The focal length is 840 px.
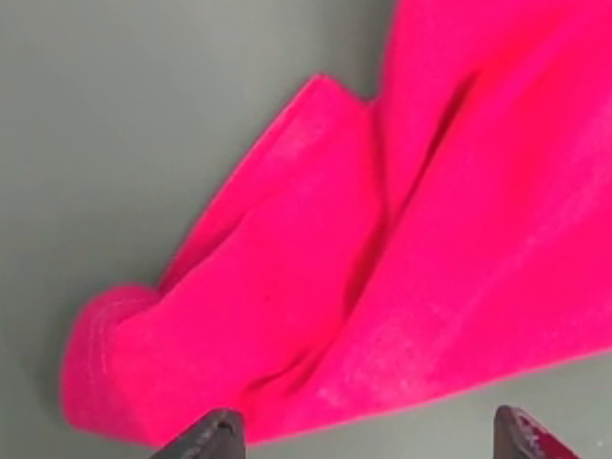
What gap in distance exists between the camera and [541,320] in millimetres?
308

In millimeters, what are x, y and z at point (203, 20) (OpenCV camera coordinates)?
(-38, -77, 328)

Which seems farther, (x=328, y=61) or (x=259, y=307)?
(x=328, y=61)

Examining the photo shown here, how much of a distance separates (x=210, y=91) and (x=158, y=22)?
0.03 metres

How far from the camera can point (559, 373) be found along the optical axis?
32.8 cm

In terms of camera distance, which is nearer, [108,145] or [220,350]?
[220,350]

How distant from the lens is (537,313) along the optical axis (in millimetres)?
307

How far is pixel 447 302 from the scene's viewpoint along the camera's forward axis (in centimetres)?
29.0

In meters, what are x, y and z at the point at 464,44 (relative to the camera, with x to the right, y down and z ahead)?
(0.056, -0.064, 0.299)

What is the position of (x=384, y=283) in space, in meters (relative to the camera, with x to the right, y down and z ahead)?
(0.027, 0.019, 0.286)

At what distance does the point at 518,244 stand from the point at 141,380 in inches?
5.50

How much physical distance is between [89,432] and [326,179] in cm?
12.9

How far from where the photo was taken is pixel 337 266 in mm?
304

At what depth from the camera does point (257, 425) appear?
292mm

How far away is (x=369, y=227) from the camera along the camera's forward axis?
306 millimetres

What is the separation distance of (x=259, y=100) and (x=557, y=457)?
0.767 feet

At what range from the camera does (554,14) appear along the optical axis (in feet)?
1.02

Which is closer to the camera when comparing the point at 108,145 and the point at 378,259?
the point at 378,259

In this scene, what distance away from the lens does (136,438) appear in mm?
295

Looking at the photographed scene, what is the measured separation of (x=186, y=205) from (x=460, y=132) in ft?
0.34

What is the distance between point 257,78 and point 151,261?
0.08 m
